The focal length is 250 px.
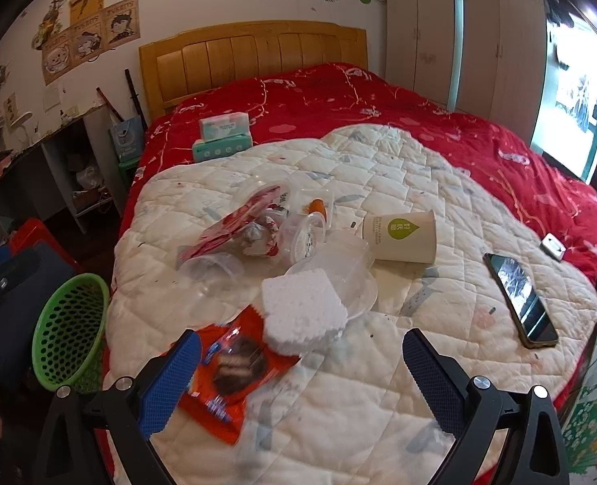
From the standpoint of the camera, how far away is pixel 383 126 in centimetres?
66.8

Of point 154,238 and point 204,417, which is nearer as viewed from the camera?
point 204,417

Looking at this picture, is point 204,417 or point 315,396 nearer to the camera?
point 204,417

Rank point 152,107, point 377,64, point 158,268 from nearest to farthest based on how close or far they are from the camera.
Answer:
point 158,268
point 152,107
point 377,64

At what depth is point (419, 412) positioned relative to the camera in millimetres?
153

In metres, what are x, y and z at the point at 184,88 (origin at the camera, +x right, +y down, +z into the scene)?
(-0.779, -1.076, 1.343)

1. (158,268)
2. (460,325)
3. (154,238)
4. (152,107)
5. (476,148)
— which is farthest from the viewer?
(152,107)

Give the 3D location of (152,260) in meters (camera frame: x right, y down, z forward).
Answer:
(-0.192, 0.020, 0.286)

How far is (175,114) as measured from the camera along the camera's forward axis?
3.823ft

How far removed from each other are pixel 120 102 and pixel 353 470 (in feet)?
7.031

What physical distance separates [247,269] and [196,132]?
28.25 inches

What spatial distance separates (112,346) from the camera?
0.203 metres

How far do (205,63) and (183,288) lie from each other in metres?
1.733

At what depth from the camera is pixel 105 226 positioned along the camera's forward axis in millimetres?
1305

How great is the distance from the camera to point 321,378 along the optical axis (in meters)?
0.180

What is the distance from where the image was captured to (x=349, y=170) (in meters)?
0.482

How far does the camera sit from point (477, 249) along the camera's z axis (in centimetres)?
30.3

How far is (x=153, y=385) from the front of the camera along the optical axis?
0.202 feet

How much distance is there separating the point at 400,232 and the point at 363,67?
2164 mm

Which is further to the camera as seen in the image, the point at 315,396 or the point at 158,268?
the point at 158,268

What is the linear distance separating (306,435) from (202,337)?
0.106 metres

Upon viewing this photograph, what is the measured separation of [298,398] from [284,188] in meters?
0.250

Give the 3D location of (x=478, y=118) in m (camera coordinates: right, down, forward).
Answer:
(0.953, -0.692, 0.950)
